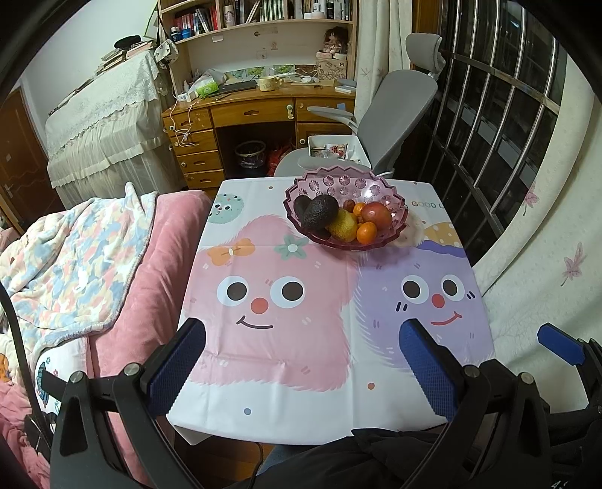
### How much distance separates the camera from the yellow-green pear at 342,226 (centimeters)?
44.4 centimeters

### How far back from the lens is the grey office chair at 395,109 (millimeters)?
670 millimeters

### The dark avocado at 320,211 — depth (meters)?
0.418 meters

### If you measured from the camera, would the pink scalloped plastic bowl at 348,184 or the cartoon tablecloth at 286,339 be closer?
The cartoon tablecloth

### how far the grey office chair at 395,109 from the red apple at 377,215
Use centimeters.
53.3 centimeters

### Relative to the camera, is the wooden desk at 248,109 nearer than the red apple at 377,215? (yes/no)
No

